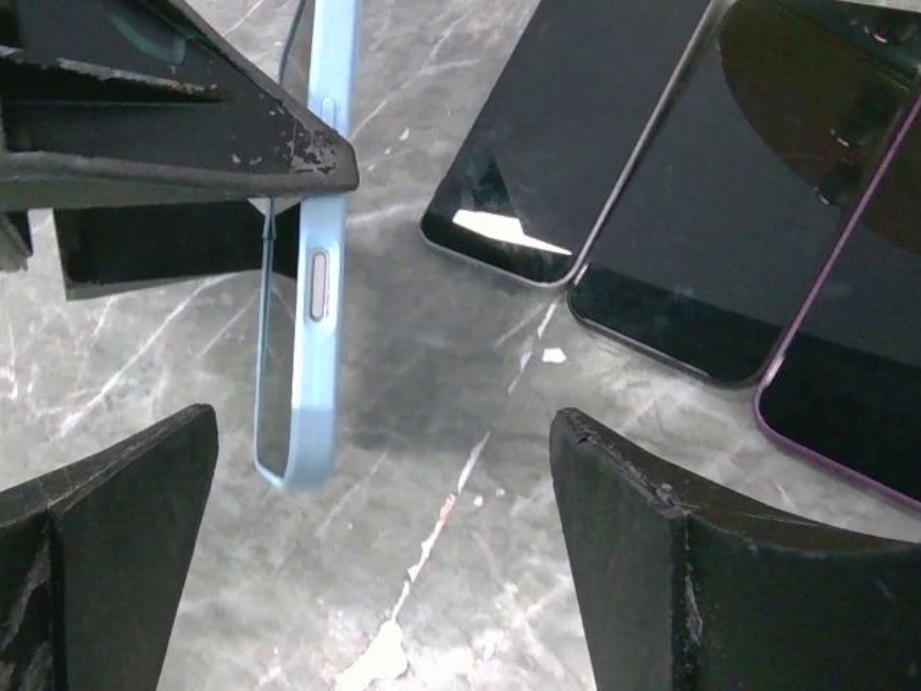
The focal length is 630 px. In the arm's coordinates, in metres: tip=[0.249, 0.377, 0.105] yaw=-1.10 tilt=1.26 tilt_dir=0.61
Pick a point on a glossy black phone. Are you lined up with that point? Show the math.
Glossy black phone: pixel (715, 241)
Spot straight below the gripper: (491, 475)
Offset right in the picture ≈ 0.086 m
Offset up in the picture ≈ 0.075 m
Picture right, in the arm's axes = (cos(yaw), sin(yaw)) = (cos(-1.10), sin(-1.10)) = (0.454, -0.891)
Picture up, in the arm's axes = (-sin(yaw), cos(yaw)) = (0.891, 0.454)
Move = offset right × picture right + offset up × picture up = 0.086 × (0.454, -0.891) + 0.075 × (0.891, 0.454) = (0.106, -0.043) m
Target = tip + move = (0.249, 0.377) + (0.106, -0.043) = (0.355, 0.334) m
Distance to move = √(0.106² + (-0.043)²) = 0.114 m
Lined up (within 0.02 m)? 0.114 ≥ 0.02, so no
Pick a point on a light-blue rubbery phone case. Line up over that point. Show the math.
Light-blue rubbery phone case: pixel (334, 79)
Spot straight below the gripper: (491, 475)
Offset right in the picture ≈ -0.004 m
Offset up in the picture ≈ 0.086 m
Picture right, in the arm's axes = (cos(yaw), sin(yaw)) = (cos(-1.10), sin(-1.10)) = (0.454, -0.891)
Picture up, in the arm's axes = (-sin(yaw), cos(yaw)) = (0.891, 0.454)
Move = offset right × picture right + offset up × picture up = -0.004 × (0.454, -0.891) + 0.086 × (0.891, 0.454) = (0.075, 0.043) m
Target = tip + move = (0.249, 0.377) + (0.075, 0.043) = (0.324, 0.420) m
Distance to move = √(0.075² + 0.043²) = 0.086 m
Already lined up (within 0.02 m)? 0.086 ≥ 0.02, so no
